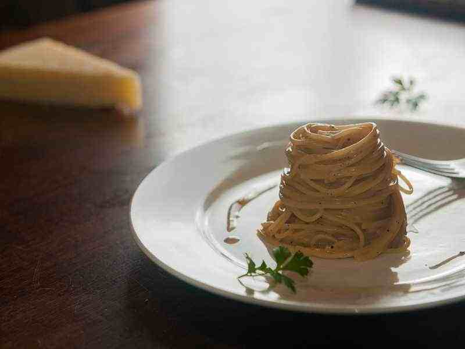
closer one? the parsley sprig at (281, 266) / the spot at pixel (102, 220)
parsley sprig at (281, 266)

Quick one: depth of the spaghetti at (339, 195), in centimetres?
69.9

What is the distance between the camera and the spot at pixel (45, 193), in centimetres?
86.4

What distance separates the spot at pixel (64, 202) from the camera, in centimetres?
84.4

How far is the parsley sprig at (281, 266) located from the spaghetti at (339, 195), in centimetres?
7.3

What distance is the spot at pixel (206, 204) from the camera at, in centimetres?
77.5

